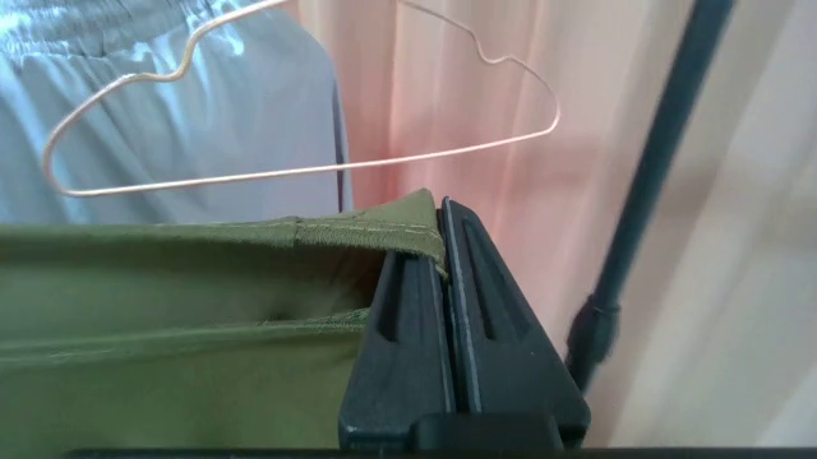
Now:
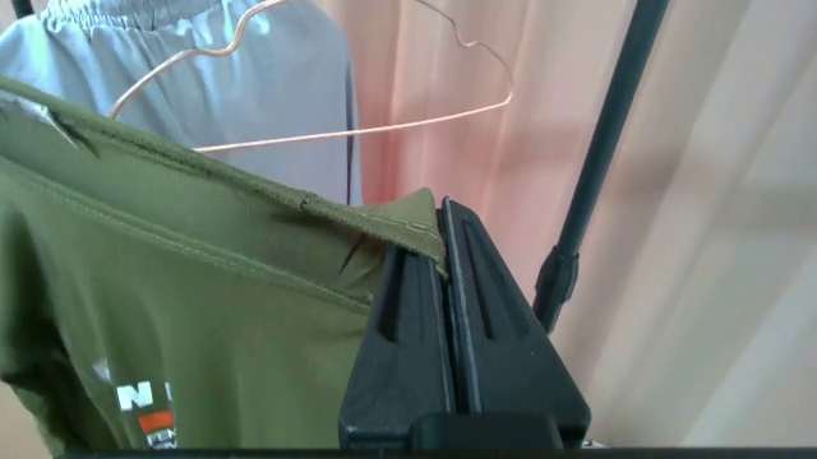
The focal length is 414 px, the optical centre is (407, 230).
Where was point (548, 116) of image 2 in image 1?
[563, 133]
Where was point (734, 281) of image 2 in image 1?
[783, 307]
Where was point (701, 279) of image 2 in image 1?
[744, 306]
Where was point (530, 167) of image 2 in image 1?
[545, 189]
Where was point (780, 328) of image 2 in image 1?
out of view
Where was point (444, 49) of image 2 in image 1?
[445, 64]
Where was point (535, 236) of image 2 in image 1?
[553, 263]
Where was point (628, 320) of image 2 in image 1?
[661, 352]
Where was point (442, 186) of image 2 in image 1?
hidden
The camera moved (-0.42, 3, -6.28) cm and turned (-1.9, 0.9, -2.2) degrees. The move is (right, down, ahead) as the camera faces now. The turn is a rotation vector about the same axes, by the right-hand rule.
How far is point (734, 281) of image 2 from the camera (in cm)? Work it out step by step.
Match in image 1: (783, 307)
Lens distortion: small
With the camera's turn undone = (783, 307) rotated by (1.9, -0.9, 2.2) degrees = (766, 306)
Disparity in x = 766 - 734 = 32 px
Pixels from centre = 766 - 407 = 359 px
Depth = (focal length * move right - pixels from centre * move ahead) / disparity = (414 * (-0.42) - 359 * (-6.28)) / 32 = (-173.88 - (-2254.52)) / 32 = 2080.64 / 32 = 65.0 cm
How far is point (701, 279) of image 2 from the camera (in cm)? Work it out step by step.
Match in image 1: (744, 306)
Lens distortion: small
With the camera's turn undone = (744, 306) rotated by (1.9, -0.9, 2.2) degrees = (729, 304)
Disparity in x = 729 - 701 = 28 px
Pixels from centre = 729 - 407 = 322 px
Depth = (focal length * move right - pixels from centre * move ahead) / disparity = (414 * (-0.42) - 322 * (-6.28)) / 28 = (-173.88 - (-2022.16)) / 28 = 1848.28 / 28 = 66.0 cm
